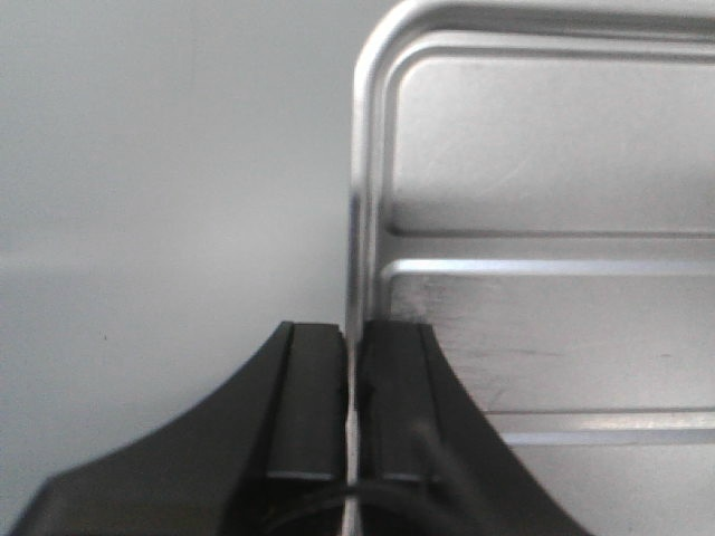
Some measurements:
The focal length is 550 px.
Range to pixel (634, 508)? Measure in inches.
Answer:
5.7 in
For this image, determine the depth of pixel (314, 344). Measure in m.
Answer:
0.106 m
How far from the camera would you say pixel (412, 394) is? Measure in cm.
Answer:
8.7 cm
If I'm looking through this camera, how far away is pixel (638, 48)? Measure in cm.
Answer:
11.7 cm
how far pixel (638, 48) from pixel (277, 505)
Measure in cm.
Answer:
11.1 cm
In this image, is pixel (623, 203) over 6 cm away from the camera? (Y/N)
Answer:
Y
